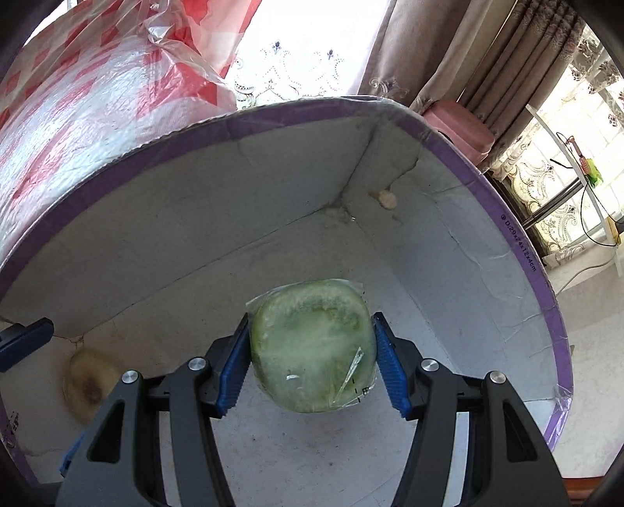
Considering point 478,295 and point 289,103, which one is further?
point 478,295

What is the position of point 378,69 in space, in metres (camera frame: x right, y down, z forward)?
(0.232, -0.679, 0.642)

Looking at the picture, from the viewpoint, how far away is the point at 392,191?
0.166 m

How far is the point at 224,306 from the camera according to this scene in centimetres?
16.5

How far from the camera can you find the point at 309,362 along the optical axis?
0.092m

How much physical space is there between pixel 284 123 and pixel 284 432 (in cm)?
19.1

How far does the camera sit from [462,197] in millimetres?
122

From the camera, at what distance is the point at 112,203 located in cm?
8.1

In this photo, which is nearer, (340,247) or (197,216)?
(197,216)

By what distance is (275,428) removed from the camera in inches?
5.36

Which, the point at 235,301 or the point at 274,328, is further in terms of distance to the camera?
the point at 235,301

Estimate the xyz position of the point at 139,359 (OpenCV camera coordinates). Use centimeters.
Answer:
(-13.1, 7.6, 13.3)

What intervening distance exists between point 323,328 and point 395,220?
0.380 feet

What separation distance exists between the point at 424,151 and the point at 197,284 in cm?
18.3

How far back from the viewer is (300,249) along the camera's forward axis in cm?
19.5

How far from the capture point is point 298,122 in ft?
0.353

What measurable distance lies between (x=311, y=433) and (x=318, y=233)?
0.525ft

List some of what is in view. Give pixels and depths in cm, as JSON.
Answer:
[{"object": "pink stool", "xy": [460, 131], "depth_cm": 64.3}, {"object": "box floor", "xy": [385, 294], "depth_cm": 19.2}]
